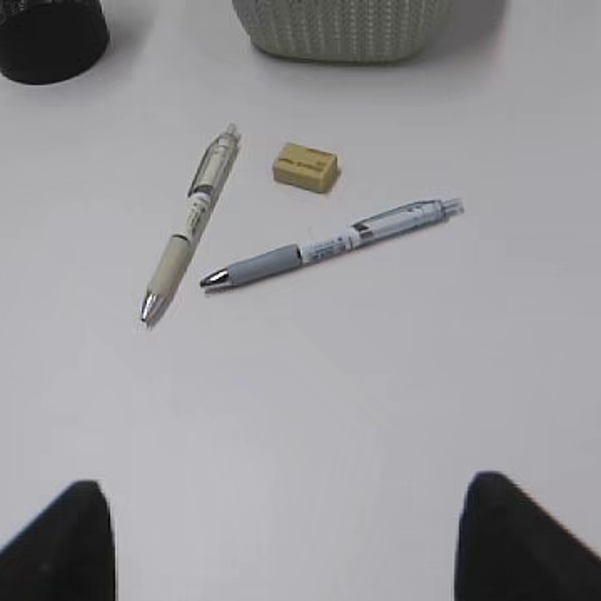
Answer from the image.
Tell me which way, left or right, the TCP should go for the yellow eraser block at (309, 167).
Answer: Right
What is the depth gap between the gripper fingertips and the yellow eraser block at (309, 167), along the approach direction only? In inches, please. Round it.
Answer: 14 in
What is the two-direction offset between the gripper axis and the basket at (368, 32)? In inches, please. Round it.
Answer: Right by 2 in, then up by 2 in
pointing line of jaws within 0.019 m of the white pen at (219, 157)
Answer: Nope
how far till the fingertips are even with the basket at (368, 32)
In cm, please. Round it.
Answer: 42 cm
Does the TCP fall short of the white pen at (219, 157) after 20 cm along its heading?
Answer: Yep
